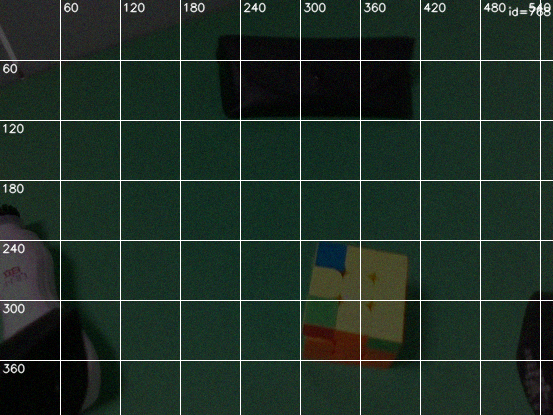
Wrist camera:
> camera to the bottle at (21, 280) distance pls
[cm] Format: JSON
{"result_cm": 26.7}
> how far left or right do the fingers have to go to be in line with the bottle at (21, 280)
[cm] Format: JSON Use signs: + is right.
{"right_cm": -16.1}
